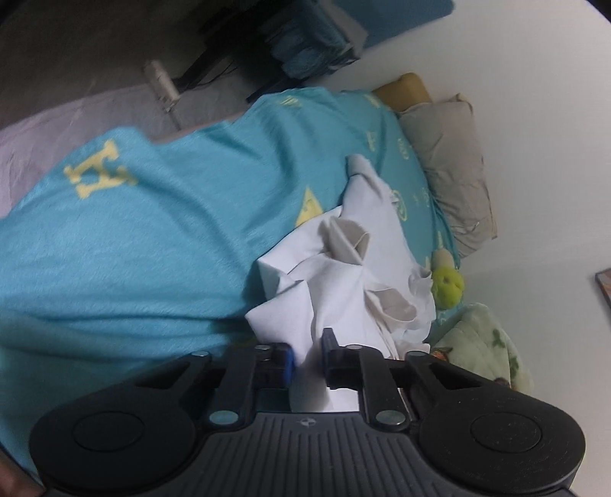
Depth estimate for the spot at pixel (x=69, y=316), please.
Estimated at 10.2cm.
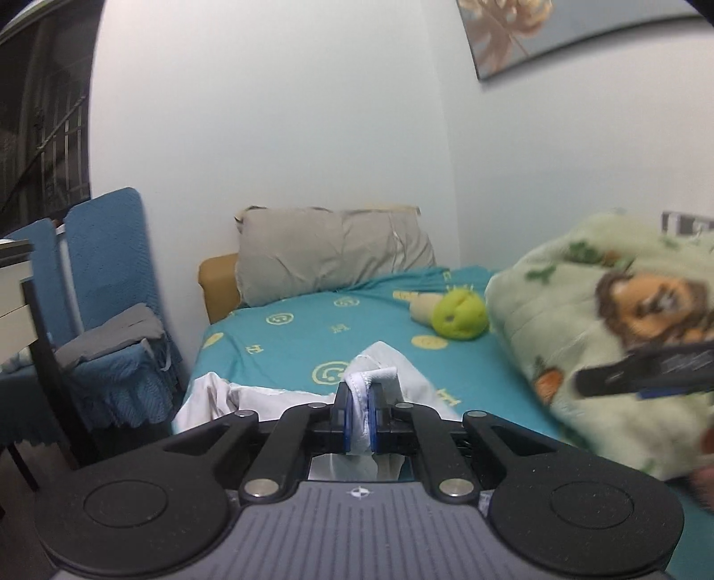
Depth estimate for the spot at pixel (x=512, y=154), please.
Estimated at 101.8cm.
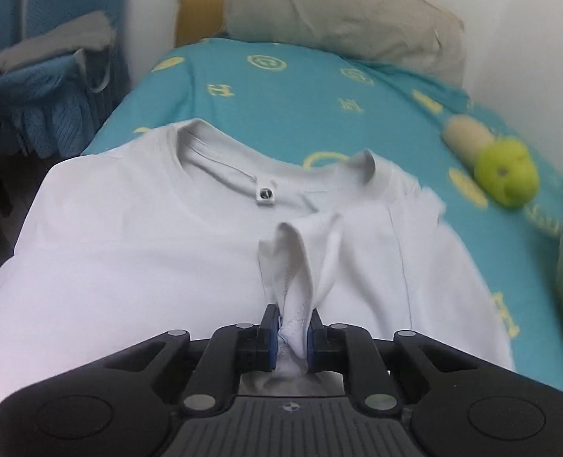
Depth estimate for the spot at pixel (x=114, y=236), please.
Estimated at 15.8cm.
